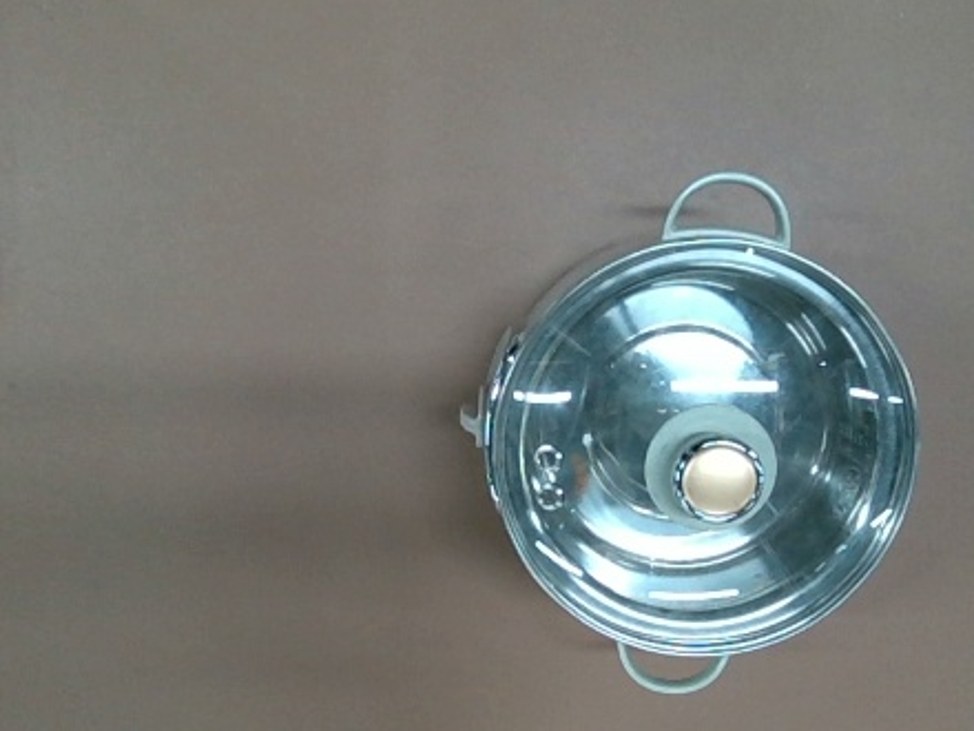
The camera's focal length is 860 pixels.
how wide the lidded pot is?
Approximately 24.0 cm

Find the depth of the lidded pot.
Approximately 43.3 cm

